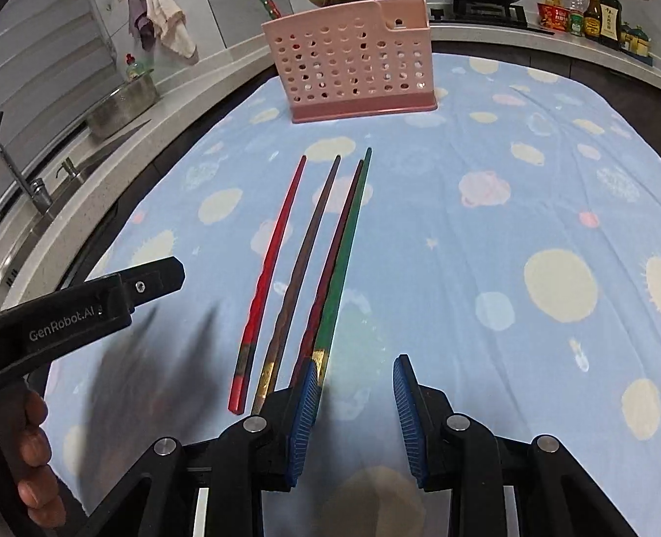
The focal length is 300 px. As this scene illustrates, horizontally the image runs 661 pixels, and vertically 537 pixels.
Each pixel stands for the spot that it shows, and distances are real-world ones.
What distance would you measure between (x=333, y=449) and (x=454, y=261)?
12.4cm

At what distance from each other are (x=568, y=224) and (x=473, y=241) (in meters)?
0.08

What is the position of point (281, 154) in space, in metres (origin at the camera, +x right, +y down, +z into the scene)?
(-0.054, -0.124, 0.310)

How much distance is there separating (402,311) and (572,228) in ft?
0.46

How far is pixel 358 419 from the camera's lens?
128 mm

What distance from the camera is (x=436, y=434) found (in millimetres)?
71

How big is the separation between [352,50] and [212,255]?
0.26 metres

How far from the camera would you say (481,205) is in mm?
194

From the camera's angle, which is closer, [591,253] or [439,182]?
[591,253]

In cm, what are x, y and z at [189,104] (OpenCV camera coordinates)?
(-26.1, -30.3, 45.6)

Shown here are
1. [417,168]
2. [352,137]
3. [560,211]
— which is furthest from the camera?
[352,137]

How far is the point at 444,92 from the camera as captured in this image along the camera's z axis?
344 millimetres

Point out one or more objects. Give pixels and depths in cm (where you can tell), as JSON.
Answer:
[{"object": "pink perforated holder", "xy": [353, 73], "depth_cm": 29.4}, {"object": "stove", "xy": [490, 14]}]

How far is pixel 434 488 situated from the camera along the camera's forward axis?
0.198ft

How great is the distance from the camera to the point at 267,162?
305 millimetres

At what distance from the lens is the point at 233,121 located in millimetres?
435

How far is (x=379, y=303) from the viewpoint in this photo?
165 mm

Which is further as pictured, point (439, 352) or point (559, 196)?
point (559, 196)
